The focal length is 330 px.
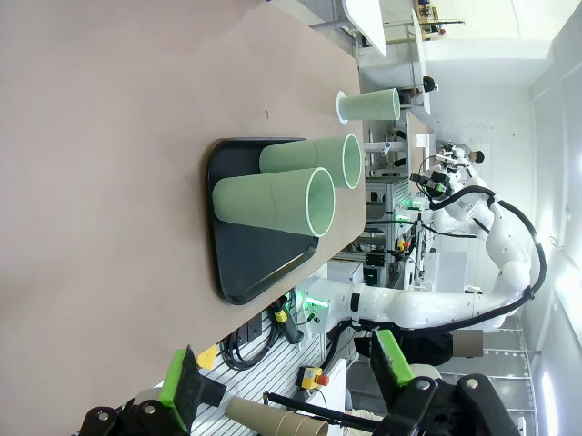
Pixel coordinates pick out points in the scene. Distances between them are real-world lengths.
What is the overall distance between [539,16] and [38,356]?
5.37m

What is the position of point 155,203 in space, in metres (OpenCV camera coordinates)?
(-0.166, -0.023, 0.376)

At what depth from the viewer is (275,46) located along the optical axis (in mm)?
578

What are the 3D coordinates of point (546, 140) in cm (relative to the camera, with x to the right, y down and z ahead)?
(355.9, -116.0, 355.2)

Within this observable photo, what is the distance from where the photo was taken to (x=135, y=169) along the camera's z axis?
0.35 m

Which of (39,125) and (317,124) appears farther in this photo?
(317,124)

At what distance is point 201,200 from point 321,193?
0.17 meters

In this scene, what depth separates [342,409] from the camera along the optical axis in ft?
4.25

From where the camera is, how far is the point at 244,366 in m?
0.78

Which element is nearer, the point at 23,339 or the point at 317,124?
the point at 23,339

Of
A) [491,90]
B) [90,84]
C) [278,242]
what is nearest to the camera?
[90,84]

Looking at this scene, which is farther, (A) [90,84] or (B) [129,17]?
(B) [129,17]

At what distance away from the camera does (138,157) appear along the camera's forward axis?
34.9 cm

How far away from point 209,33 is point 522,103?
5141mm

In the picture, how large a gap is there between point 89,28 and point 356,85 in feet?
2.90

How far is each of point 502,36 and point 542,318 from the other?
393.4 cm

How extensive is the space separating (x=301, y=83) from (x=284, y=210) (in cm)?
40.0

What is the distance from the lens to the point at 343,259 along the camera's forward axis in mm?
2649

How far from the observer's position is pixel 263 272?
58.6 cm

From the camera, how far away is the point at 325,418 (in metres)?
0.69

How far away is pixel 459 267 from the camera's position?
236.6 cm

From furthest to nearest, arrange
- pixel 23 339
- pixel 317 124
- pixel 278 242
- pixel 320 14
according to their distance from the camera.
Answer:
pixel 320 14
pixel 317 124
pixel 278 242
pixel 23 339

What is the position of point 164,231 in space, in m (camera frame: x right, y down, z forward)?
(-0.160, 0.010, 0.391)
